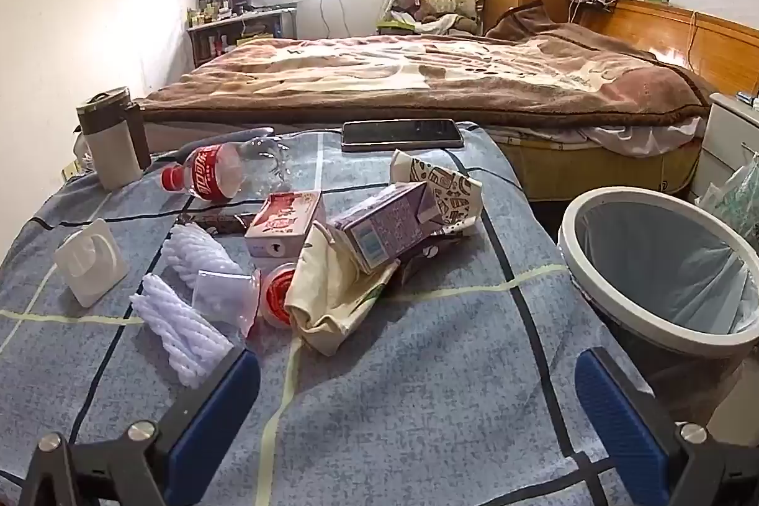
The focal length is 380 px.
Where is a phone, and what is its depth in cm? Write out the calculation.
Pixel: (398, 133)
Opposite edges: (342, 137), (460, 133)
Apparent size = sqrt((460 - 342)^2 + (137 - 133)^2) = 118 px
True size ≈ 16.0 cm
Distance = focal length * true size / apparent size = 380 * 16.0 / 118 = 51.5 cm
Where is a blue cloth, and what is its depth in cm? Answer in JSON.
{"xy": [426, 453], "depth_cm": 17.3}
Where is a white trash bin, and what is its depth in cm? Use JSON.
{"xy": [684, 293], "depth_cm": 37.6}
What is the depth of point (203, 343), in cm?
19.7
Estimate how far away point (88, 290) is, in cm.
24.3
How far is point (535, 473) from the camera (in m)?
0.157
